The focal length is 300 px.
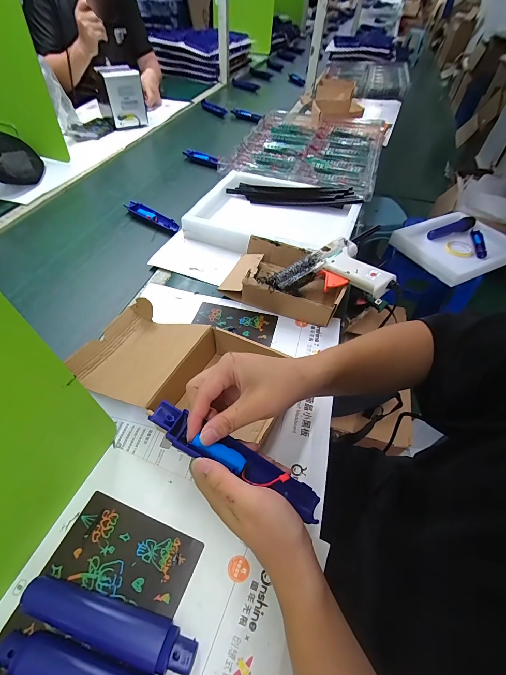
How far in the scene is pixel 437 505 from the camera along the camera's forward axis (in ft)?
1.22

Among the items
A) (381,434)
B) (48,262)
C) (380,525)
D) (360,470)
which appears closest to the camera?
(380,525)

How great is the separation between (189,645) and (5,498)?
0.851ft

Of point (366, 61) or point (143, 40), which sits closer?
point (143, 40)

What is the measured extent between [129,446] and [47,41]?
4.888ft

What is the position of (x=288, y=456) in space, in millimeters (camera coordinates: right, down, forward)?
(45, 156, 367)

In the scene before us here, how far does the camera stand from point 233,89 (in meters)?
1.46

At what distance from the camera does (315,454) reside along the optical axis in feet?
1.22

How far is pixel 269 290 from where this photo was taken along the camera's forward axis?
0.51 meters

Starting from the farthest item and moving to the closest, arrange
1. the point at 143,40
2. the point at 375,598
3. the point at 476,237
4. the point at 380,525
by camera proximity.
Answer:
the point at 143,40
the point at 476,237
the point at 380,525
the point at 375,598

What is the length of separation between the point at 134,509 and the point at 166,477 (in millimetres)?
48

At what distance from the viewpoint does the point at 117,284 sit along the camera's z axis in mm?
613

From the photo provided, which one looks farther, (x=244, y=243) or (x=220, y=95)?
(x=220, y=95)

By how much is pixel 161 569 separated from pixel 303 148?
1.06 metres

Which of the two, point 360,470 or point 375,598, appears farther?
point 360,470

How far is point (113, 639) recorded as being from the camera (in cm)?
23.0

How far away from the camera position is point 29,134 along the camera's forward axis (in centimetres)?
87.2

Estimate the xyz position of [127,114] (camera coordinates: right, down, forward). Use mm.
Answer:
(-414, -707, 1060)

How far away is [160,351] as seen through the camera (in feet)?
1.45

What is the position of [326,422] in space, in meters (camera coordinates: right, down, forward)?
(0.100, 0.122, 0.401)

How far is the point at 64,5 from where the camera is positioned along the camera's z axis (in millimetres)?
1098

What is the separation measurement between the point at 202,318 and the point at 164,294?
0.298 feet

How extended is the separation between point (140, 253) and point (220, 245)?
0.588 feet
